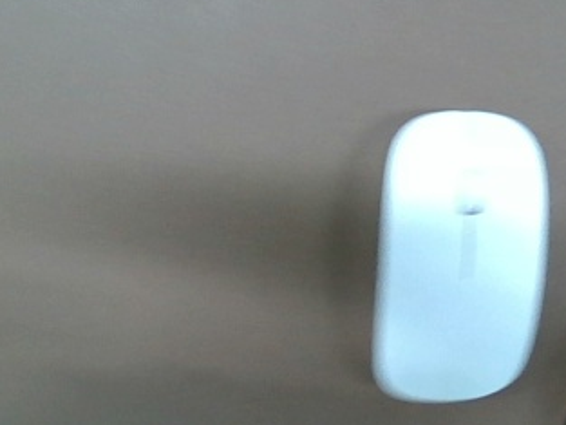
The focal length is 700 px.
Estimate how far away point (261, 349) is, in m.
0.273
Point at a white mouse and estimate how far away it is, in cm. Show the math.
Pixel: (467, 183)
Opposite edges: (453, 400), (472, 113)
Size in the image = sqrt((472 - 453)**2 + (400 - 113)**2) = 288 px
True size ~ 10.1 cm
Depth = focal length * true size / size in the image = 700 * 10.1 / 288 = 24.5 cm
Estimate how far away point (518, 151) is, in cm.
22.8
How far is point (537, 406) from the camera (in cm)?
29.0
